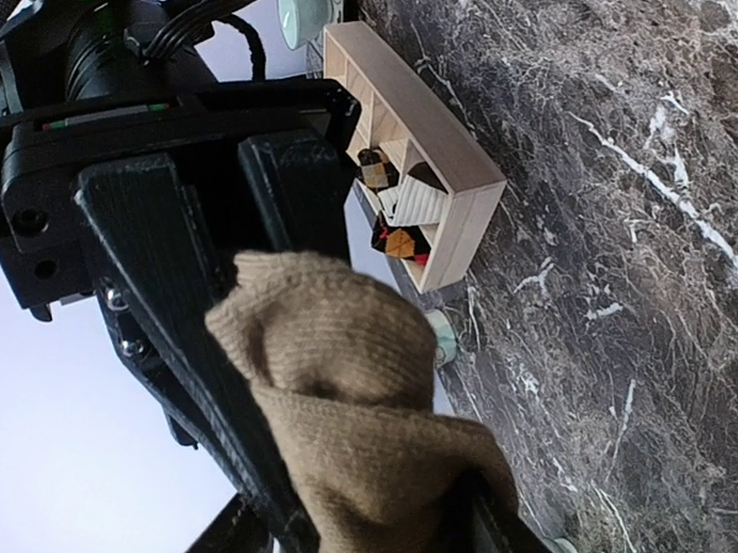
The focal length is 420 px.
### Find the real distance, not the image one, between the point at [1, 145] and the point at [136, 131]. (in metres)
0.032

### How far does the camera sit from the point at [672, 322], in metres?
0.209

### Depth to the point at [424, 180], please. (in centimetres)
35.6

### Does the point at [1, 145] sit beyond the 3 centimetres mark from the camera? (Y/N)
Y

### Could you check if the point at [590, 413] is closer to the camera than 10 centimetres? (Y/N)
N

